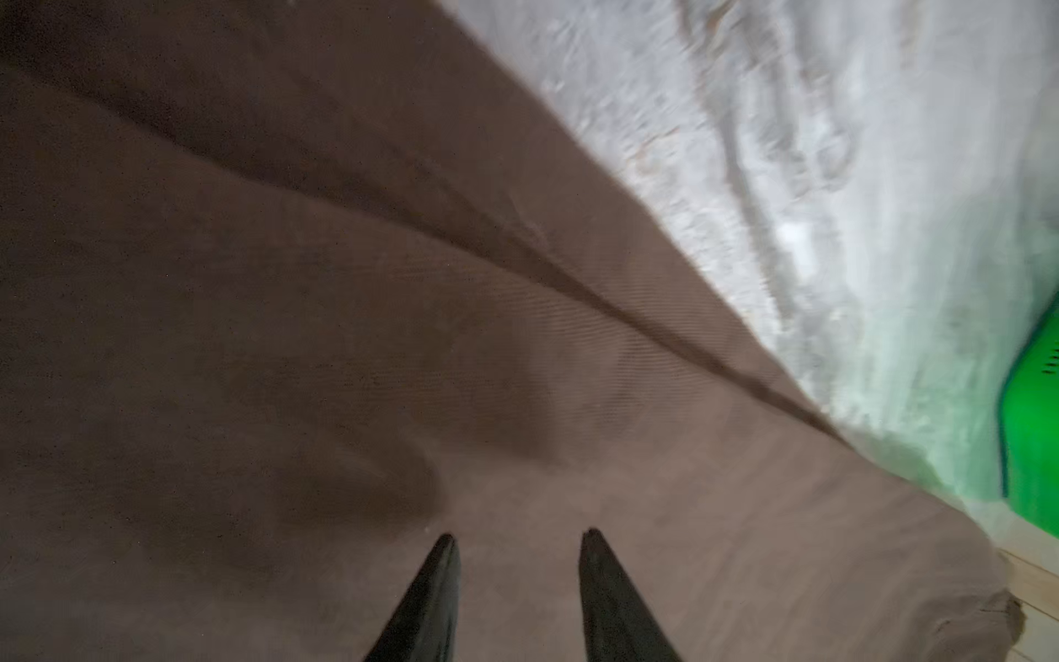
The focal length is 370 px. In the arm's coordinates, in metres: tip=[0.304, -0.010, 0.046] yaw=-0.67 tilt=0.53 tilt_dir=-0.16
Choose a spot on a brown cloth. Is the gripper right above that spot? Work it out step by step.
Brown cloth: pixel (358, 332)
Where the gripper would land: (475, 495)
Gap right in the image ≈ -0.029 m
Gap up in the image ≈ 0.052 m
Image right, in the arm's axes = (cos(yaw), sin(yaw)) = (cos(-0.67), sin(-0.67)) = (0.784, -0.621)
Image up, in the arm's axes = (-sin(yaw), cos(yaw)) = (0.621, 0.784)
Move = gap right * image right + gap up * image up = -0.029 * (0.784, -0.621) + 0.052 * (0.621, 0.784) = (0.010, 0.059) m
Goal = tip + move = (0.304, -0.010) + (0.010, 0.059) = (0.314, 0.049) m
Distance to move = sqrt(0.010^2 + 0.059^2) = 0.060 m
Lined up (within 0.02 m)? 0.060 >= 0.02, so no
